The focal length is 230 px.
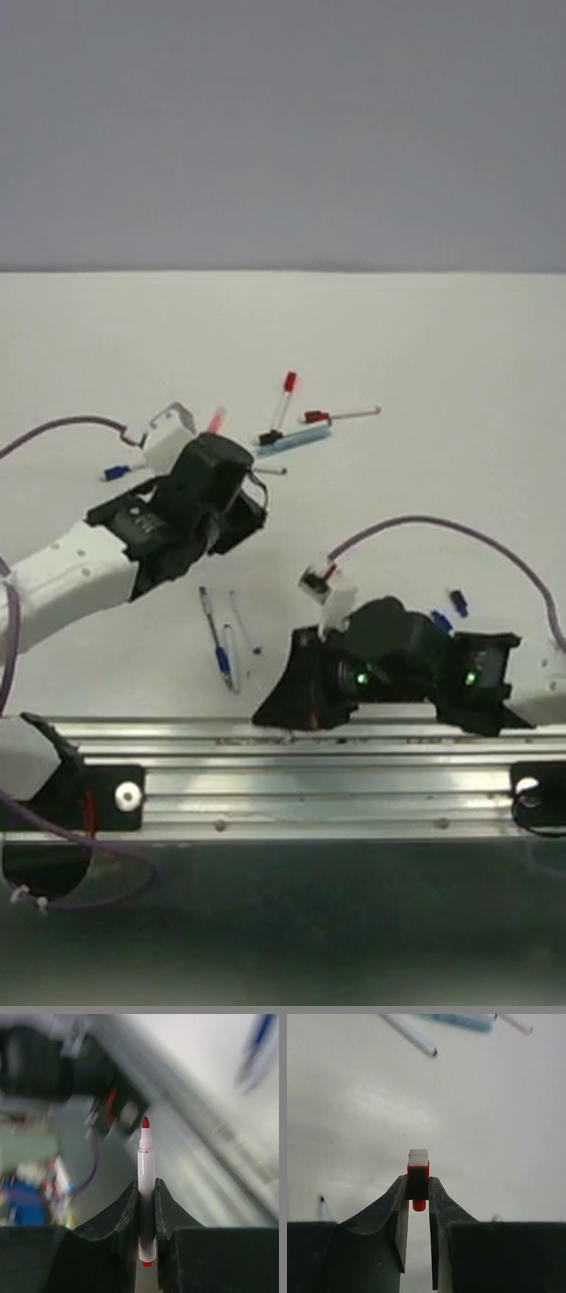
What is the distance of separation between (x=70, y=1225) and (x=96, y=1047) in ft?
1.37

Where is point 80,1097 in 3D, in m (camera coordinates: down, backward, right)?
(-0.077, -0.322, -0.080)

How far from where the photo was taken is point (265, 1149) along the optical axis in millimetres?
167

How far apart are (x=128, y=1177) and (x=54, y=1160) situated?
0.33m

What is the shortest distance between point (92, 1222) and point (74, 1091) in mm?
257

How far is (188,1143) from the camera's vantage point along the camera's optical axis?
23.6 centimetres

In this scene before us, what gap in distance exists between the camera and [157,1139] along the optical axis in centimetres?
27.8

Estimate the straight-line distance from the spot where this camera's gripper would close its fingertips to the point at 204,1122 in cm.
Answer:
9.9

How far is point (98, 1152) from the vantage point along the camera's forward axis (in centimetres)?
41.1

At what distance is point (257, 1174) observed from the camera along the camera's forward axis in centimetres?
17.6

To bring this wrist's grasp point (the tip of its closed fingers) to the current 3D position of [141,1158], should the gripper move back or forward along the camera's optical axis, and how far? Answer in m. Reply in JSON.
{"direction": "back", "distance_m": 0.028}

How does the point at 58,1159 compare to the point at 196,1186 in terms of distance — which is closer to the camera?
the point at 196,1186

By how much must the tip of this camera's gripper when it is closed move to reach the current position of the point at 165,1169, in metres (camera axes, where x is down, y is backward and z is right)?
(-0.001, -0.121, 0.026)

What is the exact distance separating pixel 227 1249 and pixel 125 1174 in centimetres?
31.4

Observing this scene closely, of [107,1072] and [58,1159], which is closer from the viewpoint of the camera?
[107,1072]

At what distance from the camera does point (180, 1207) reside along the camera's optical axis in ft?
0.31

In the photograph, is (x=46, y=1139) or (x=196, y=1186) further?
(x=46, y=1139)

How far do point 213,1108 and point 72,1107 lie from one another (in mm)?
364

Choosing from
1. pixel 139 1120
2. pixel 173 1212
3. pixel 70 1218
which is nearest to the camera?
pixel 173 1212

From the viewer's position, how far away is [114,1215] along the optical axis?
0.09 metres

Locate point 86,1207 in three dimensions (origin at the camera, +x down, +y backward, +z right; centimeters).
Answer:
(11.3, -49.0, -11.0)

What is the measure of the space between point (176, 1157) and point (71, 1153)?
0.34 meters

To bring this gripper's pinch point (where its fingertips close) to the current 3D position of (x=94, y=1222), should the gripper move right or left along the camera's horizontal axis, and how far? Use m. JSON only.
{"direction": "left", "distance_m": 0.021}

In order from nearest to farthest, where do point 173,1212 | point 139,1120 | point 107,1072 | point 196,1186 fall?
point 173,1212 < point 196,1186 < point 139,1120 < point 107,1072

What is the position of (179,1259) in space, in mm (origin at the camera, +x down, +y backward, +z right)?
(14, -31, 5)

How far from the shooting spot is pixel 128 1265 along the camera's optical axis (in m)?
0.06

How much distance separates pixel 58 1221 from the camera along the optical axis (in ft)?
2.03
